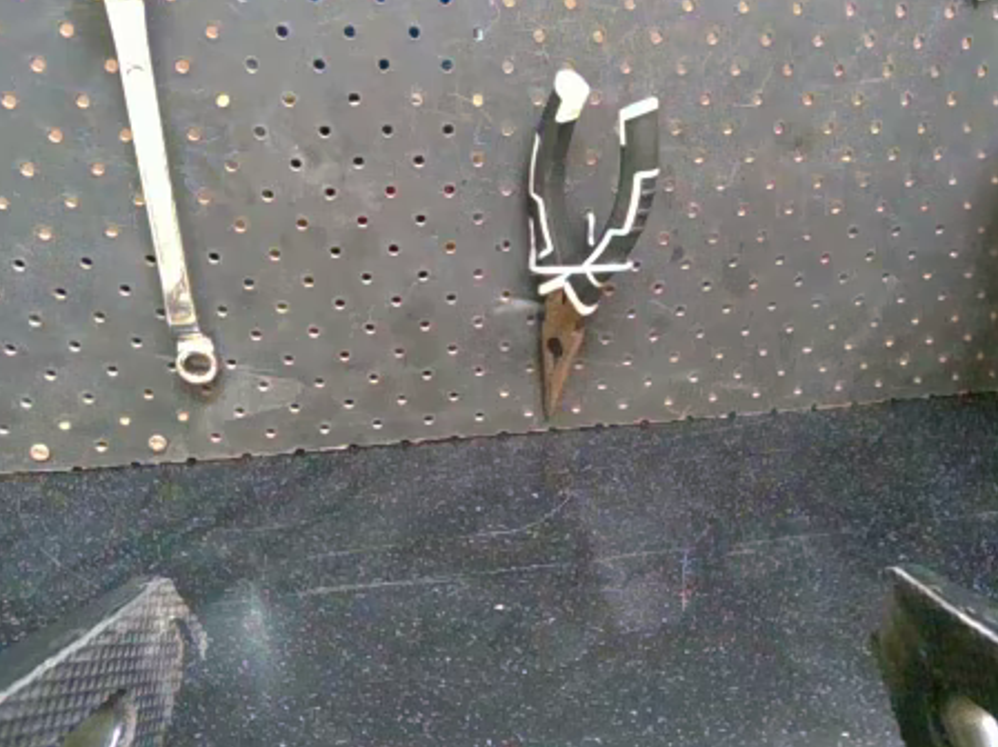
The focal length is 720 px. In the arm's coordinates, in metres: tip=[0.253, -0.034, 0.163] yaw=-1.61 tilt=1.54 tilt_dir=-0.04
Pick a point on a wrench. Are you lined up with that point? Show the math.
Wrench: pixel (156, 161)
Going straight down, the gripper lands: below the picture
Offset right in the picture ≈ -0.155 m
Offset up in the picture ≈ 0.208 m
Picture right, in the arm's axes = (cos(yaw), sin(yaw)) = (cos(-1.61), sin(-1.61)) = (-0.039, -0.999)
Picture up, in the arm's axes = (-sin(yaw), cos(yaw)) = (0.999, -0.039)
Move = offset right × picture right + offset up × picture up = -0.155 × (-0.039, -0.999) + 0.208 × (0.999, -0.039) = (0.214, 0.147) m
Goal = tip + move = (0.253, -0.034) + (0.214, 0.147) = (0.467, 0.113) m
Distance to move = √(0.214² + 0.147²) = 0.260 m
Lined up (within 0.02 m)? 0.260 ≥ 0.02, so no
